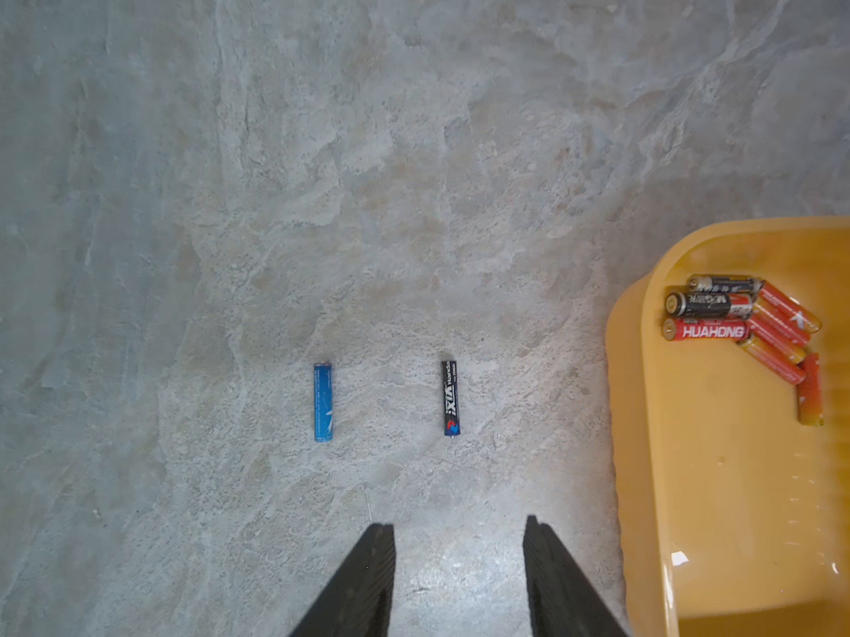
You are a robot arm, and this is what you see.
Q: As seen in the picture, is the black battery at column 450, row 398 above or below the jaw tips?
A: Above.
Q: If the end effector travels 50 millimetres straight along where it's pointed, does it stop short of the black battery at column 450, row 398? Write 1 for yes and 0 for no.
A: 1
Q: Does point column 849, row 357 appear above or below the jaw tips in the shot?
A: Above.
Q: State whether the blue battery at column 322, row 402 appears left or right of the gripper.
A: Left.
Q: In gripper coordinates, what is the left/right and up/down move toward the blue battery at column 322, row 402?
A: Left by 8.1 centimetres, down by 3.9 centimetres.
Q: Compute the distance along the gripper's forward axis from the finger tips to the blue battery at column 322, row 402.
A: Roughly 10.3 centimetres.
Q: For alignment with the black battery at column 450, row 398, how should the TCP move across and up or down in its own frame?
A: Left by 0.8 centimetres, down by 4.0 centimetres.
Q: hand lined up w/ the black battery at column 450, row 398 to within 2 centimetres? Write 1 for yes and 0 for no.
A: 0
